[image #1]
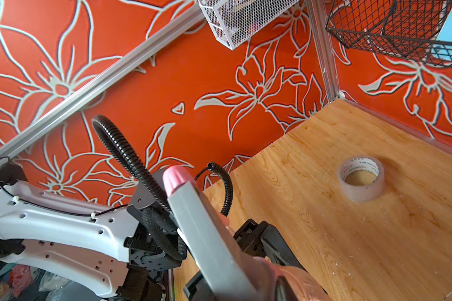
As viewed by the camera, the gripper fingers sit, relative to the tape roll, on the left.
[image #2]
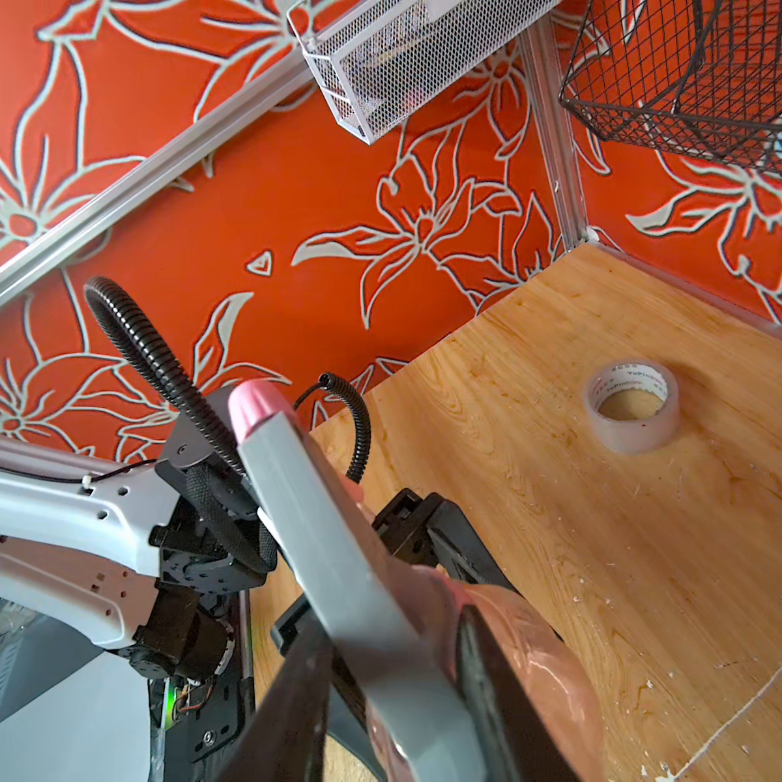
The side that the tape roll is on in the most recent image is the right.
